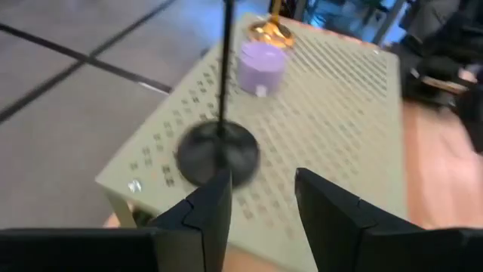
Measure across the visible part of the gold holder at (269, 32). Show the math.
Actual size ≈ 4.6 cm
Edge pixels: (248, 36), (281, 24)
Size in pixels = √((281 - 248)² + (36 - 24)²) = 35 px
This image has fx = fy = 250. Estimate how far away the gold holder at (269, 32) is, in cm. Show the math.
Depth = focal length × actual size / size in pixels = 250 × 4.6 / 35 = 32.9 cm
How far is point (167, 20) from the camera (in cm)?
244.7
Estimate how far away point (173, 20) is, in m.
2.470
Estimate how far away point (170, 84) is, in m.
1.848
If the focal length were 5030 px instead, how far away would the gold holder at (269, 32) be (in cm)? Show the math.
Depth = focal length × actual size / size in pixels = 5030 × 4.6 / 35 = 661.1 cm
